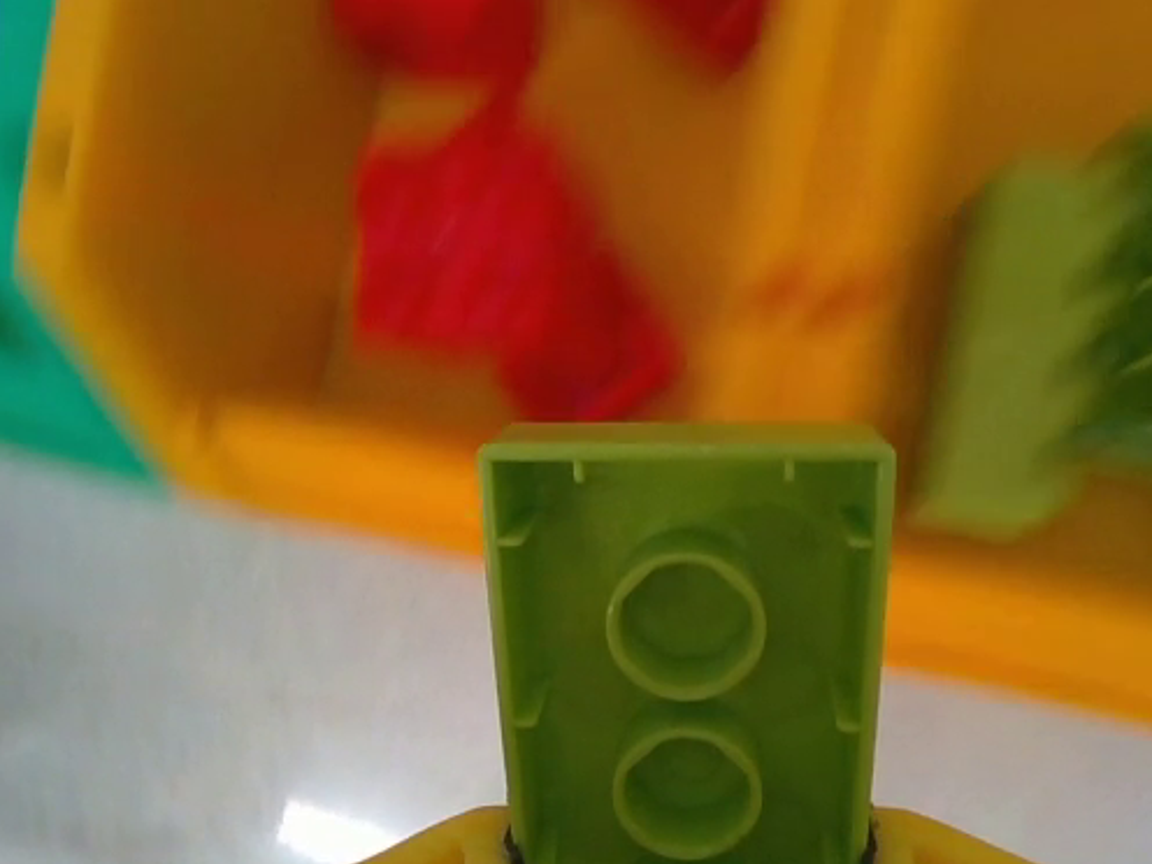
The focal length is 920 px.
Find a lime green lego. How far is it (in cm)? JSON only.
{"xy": [690, 574], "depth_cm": 7.7}
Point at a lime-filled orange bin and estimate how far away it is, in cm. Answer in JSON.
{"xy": [783, 198], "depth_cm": 12.3}
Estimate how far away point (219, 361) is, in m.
0.169
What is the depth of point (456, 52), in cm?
18.8
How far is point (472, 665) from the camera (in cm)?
21.7
